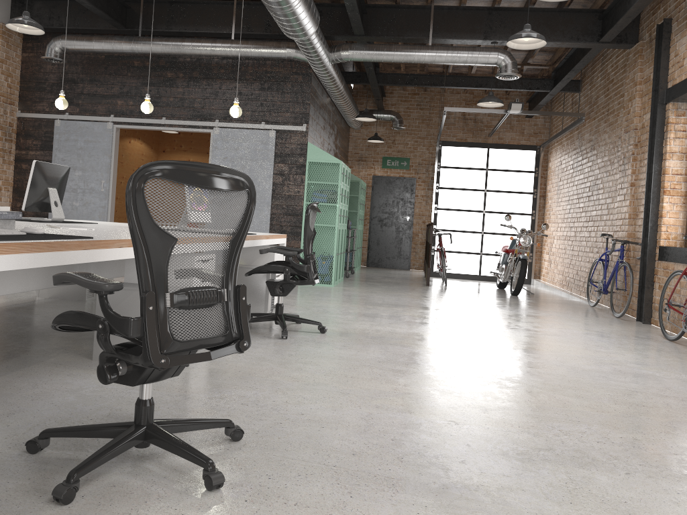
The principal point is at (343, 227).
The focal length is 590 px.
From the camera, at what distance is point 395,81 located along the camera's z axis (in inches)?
437

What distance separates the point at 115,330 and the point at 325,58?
21.8ft

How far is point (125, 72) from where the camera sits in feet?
29.7

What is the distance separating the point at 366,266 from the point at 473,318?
285 inches

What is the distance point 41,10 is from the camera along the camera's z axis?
8.98 metres

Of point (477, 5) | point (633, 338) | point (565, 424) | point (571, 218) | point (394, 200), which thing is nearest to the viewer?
point (565, 424)

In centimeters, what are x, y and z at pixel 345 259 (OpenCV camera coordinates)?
(5, 63, 1173)

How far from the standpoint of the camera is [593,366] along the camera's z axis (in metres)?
4.34

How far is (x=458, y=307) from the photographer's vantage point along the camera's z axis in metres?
7.27

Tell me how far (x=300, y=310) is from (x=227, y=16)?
15.8ft

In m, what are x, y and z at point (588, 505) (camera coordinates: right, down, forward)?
(0.84, 0.96, 2.04)

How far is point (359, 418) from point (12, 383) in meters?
1.75

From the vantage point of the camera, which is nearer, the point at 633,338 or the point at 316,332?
the point at 316,332

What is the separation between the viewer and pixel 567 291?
34.9ft

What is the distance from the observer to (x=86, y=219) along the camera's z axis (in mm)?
9086

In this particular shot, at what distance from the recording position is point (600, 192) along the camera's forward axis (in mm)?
9120

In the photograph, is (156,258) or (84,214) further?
(84,214)

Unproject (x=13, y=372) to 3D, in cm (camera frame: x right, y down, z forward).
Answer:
(-177, 78, 318)

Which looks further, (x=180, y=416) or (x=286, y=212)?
(x=286, y=212)

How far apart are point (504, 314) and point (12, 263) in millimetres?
5817

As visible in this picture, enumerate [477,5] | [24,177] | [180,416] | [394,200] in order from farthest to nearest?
[394,200] → [24,177] → [477,5] → [180,416]

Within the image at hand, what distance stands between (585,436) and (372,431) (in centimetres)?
101

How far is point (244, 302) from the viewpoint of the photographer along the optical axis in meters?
2.24
